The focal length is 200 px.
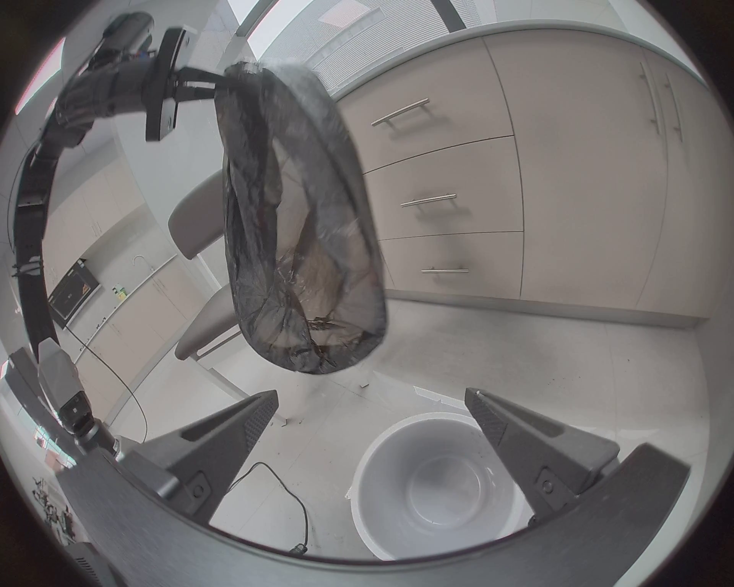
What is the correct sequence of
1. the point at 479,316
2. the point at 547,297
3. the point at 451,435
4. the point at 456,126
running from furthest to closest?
the point at 479,316 → the point at 547,297 → the point at 456,126 → the point at 451,435

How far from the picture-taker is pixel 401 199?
0.526m

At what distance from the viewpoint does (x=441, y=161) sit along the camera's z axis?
0.397m

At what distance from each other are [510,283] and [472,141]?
1.281ft

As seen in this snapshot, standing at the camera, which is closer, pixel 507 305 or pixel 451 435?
pixel 451 435

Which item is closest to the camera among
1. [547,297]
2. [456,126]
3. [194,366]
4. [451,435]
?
[451,435]

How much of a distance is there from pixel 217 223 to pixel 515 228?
2.957ft

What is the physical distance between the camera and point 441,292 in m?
0.678

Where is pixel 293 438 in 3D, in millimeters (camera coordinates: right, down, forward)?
(-243, 482, 547)

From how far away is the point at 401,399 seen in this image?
0.546 meters

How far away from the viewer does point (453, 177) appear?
0.410 meters

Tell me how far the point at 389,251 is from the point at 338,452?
2.160 feet

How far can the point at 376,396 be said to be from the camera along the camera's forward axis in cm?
58.5

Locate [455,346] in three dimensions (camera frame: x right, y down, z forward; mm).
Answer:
(296, 177, 614)

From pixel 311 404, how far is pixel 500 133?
935mm

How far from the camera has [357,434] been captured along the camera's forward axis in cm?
50.1

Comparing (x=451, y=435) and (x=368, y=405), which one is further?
(x=368, y=405)

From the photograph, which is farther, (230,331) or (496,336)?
(496,336)

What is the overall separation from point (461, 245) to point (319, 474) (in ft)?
2.508

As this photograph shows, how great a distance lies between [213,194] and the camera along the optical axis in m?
0.526

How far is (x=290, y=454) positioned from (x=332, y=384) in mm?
283

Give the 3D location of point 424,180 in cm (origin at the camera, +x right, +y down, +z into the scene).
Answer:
(14.8, -28.7, 45.4)

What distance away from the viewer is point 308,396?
2.207 feet
